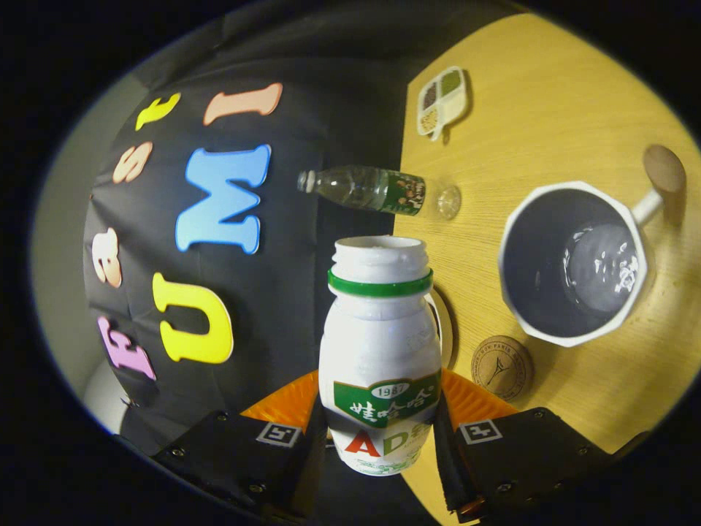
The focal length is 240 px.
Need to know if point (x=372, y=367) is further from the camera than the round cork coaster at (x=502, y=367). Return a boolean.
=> False
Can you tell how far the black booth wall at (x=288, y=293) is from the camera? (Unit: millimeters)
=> 615 millimeters
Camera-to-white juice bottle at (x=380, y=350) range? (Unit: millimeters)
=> 84 millimeters
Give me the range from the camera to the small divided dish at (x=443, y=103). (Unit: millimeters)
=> 316 millimeters
